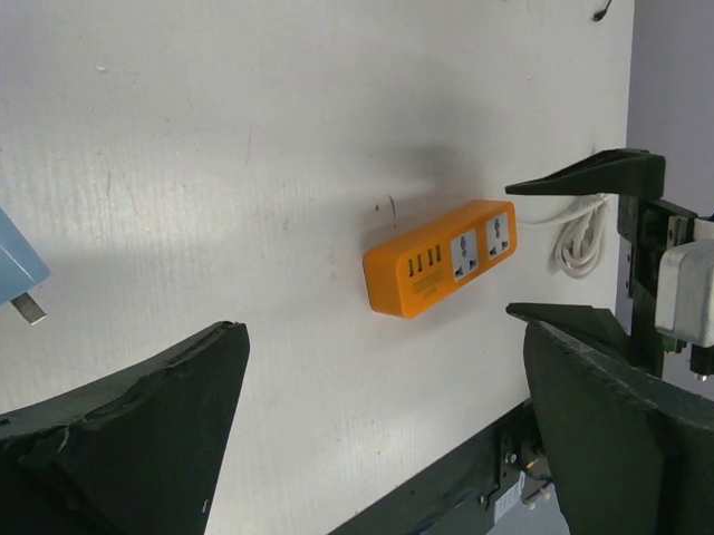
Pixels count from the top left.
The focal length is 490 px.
What's the distance to the surface at [666, 256] from the camera position?

The range from the camera to the surface at [666, 256] is 223 mm.

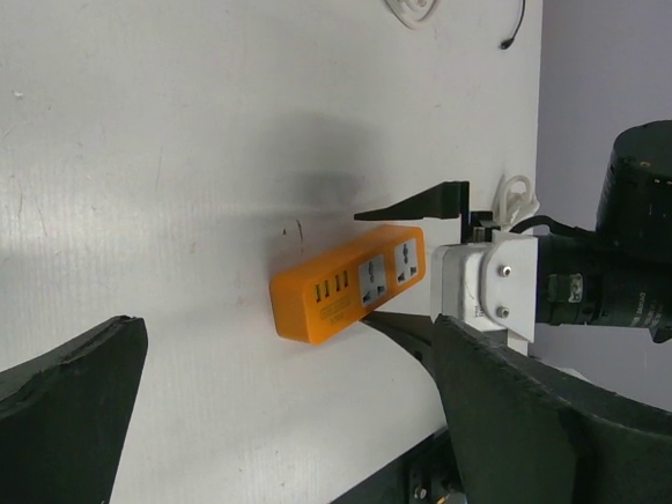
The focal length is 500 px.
What's the distance to the surface at [499, 6] from the camera position?

The range from the camera to the surface at [499, 6] is 665 mm.

